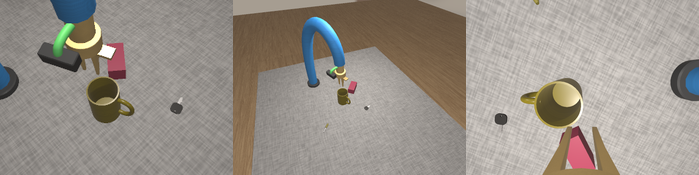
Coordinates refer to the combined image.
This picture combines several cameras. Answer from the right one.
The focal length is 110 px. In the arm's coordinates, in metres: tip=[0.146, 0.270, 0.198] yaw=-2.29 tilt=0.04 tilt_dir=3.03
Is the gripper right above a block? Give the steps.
Block: pixel (579, 151)
Spot straight below the gripper: (581, 102)
Gap right in the image ≈ -0.003 m
Gap up in the image ≈ -0.091 m
Image right, in the arm's axes = (cos(yaw), sin(yaw)) = (cos(-2.29), sin(-2.29)) = (-0.659, -0.752)
Image up, in the arm's axes = (-sin(yaw), cos(yaw)) = (0.752, -0.659)
Move = gap right × image right + gap up × image up = -0.003 × (-0.659, -0.752) + (-0.091) × (0.752, -0.659) = (-0.066, 0.062) m
Target = tip + move = (0.146, 0.270) + (-0.066, 0.062) = (0.080, 0.332) m
Distance to move = √((-0.066)² + 0.062²) = 0.091 m
Lined up (within 0.02 m)? 0.091 ≥ 0.02, so no
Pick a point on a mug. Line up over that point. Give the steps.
Mug: pixel (557, 102)
Spot straight below the gripper: (581, 102)
Gap right in the image ≈ -0.054 m
Gap up in the image ≈ -0.001 m
Image right, in the arm's axes = (cos(yaw), sin(yaw)) = (cos(-2.29), sin(-2.29)) = (-0.659, -0.752)
Image up, in the arm's axes = (-sin(yaw), cos(yaw)) = (0.752, -0.659)
Move = gap right × image right + gap up × image up = -0.054 × (-0.659, -0.752) + (-0.001) × (0.752, -0.659) = (0.035, 0.041) m
Target = tip + move = (0.146, 0.270) + (0.035, 0.041) = (0.181, 0.311) m
Distance to move = √(0.035² + 0.041²) = 0.054 m
Lined up to begin with (within 0.02 m)? 0.054 ≥ 0.02, so no
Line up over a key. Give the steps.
Key: pixel (500, 120)
Spot straight below the gripper: (581, 102)
Gap right in the image ≈ -0.184 m
Gap up in the image ≈ -0.044 m
Image right, in the arm's axes = (cos(yaw), sin(yaw)) = (cos(-2.29), sin(-2.29)) = (-0.659, -0.752)
Image up, in the arm's axes = (-sin(yaw), cos(yaw)) = (0.752, -0.659)
Move = gap right × image right + gap up × image up = -0.184 × (-0.659, -0.752) + (-0.044) × (0.752, -0.659) = (0.088, 0.167) m
Target = tip + move = (0.146, 0.270) + (0.088, 0.167) = (0.234, 0.437) m
Distance to move = √(0.088² + 0.167²) = 0.189 m
Lined up to begin with (within 0.02 m)? 0.189 ≥ 0.02, so no
